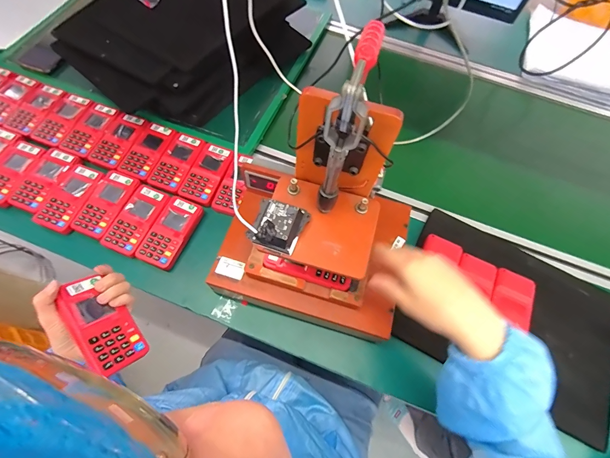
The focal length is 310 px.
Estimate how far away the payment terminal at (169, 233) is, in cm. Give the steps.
Edge pixels: (189, 201), (150, 264)
True span ≈ 12.5 cm
Span in pixels = sqrt((189 - 150)^2 + (264 - 201)^2) = 74 px
Distance from the camera = focal length * true span / span in pixels = 310 * 12.5 / 74 = 52.4 cm
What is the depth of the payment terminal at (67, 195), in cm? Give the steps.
Edge pixels: (84, 166), (49, 228)
True span ≈ 12.5 cm
Span in pixels = sqrt((84 - 49)^2 + (228 - 166)^2) = 71 px
Distance from the camera = focal length * true span / span in pixels = 310 * 12.5 / 71 = 54.6 cm
